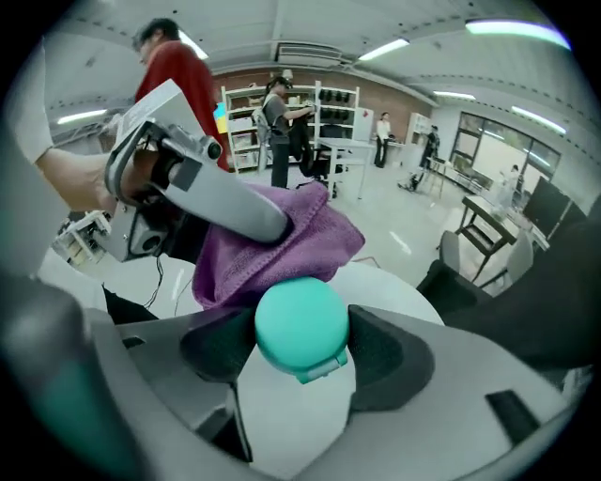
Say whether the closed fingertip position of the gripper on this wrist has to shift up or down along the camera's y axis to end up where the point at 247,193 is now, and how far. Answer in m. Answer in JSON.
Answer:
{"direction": "up", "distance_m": 0.076}

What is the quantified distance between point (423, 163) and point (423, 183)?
269.5 centimetres

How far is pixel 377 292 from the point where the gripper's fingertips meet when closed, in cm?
30.5

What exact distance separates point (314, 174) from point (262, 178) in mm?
1362

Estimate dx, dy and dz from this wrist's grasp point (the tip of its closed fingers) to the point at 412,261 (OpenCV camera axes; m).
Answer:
(1.064, 0.202, 1.026)

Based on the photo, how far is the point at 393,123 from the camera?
10.689ft

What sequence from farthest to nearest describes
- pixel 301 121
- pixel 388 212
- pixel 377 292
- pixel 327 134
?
pixel 327 134 > pixel 388 212 > pixel 301 121 > pixel 377 292

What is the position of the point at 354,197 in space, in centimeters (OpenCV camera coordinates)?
(82.1, -56.3, 206.3)

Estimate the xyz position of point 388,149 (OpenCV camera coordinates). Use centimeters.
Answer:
(266.4, -257.9, 356.1)

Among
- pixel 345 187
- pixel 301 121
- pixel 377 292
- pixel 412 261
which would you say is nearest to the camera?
pixel 377 292

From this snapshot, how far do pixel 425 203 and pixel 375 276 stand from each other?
106.40 inches

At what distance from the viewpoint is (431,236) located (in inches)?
54.64

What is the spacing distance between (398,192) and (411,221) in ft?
3.243

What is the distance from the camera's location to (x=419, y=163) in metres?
3.711

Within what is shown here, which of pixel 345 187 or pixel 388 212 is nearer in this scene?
pixel 388 212

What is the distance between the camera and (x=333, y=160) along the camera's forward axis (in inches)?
62.85

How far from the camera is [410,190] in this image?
2.337 m

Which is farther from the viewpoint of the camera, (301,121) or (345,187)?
(345,187)

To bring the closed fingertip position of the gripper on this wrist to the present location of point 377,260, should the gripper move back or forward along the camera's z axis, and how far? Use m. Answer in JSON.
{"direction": "forward", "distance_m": 1.063}

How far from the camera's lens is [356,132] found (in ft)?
10.210

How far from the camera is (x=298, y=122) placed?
4.702 ft

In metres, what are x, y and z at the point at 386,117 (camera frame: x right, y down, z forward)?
(2.254, -3.070, 2.780)

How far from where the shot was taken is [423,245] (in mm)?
1278

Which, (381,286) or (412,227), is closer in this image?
(381,286)

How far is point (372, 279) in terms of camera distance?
13.59 inches

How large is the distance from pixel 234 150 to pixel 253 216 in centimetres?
377.3

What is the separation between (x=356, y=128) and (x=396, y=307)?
164.35 inches
